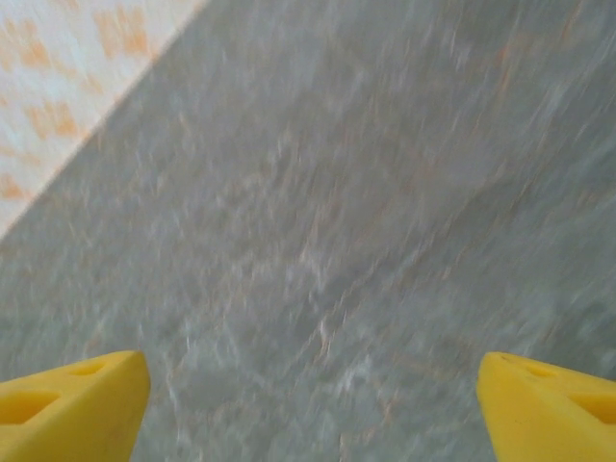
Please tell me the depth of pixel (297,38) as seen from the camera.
28.0 cm from the camera.
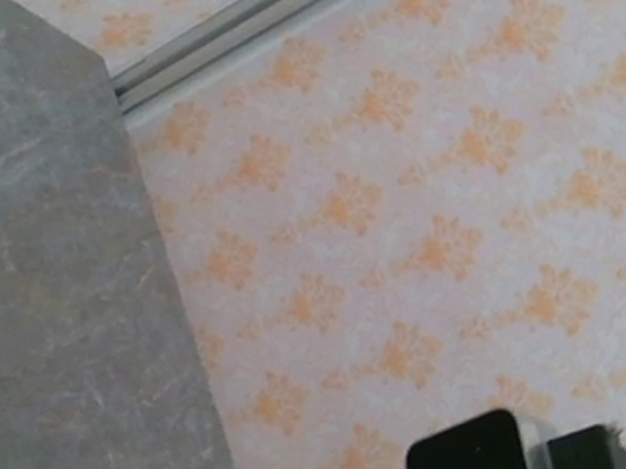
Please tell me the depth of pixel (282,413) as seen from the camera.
67.5 cm from the camera.
